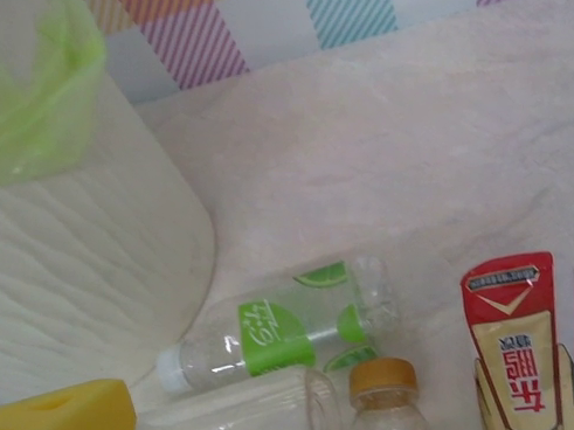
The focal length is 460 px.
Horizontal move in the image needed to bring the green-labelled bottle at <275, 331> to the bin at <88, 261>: left.
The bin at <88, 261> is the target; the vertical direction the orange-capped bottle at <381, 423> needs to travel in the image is up.
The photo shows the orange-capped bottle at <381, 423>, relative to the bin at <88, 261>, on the right.
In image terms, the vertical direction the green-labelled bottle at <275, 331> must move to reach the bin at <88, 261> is up.
